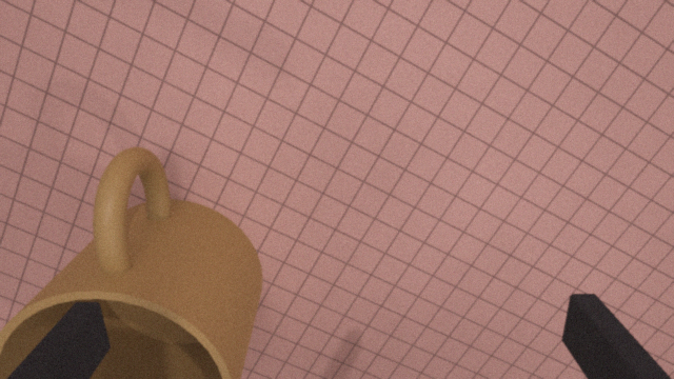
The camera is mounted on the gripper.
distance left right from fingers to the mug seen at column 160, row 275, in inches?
2.4 inches to the left
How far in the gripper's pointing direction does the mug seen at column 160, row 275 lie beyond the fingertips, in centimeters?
about 4.9 centimeters
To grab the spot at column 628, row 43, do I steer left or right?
right
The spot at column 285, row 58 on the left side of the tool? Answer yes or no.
yes
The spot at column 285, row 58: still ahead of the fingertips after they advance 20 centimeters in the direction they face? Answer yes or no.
no
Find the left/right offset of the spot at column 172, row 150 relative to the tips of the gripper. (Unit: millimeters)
75 millimeters to the left
